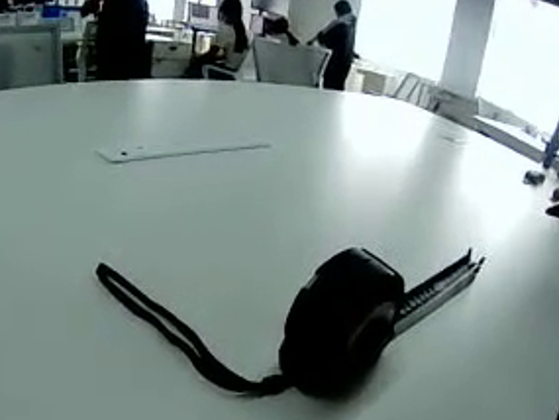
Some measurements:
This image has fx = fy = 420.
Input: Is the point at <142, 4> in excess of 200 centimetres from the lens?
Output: Yes.
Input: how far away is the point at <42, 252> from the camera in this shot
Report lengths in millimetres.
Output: 315 millimetres.
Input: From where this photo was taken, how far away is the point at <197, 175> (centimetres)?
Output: 54.4 centimetres.
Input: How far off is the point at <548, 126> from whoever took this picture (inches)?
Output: 177.1 inches.
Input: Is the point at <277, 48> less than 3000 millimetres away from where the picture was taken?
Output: Yes.
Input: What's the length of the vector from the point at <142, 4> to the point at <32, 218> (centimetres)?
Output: 285.9 centimetres.
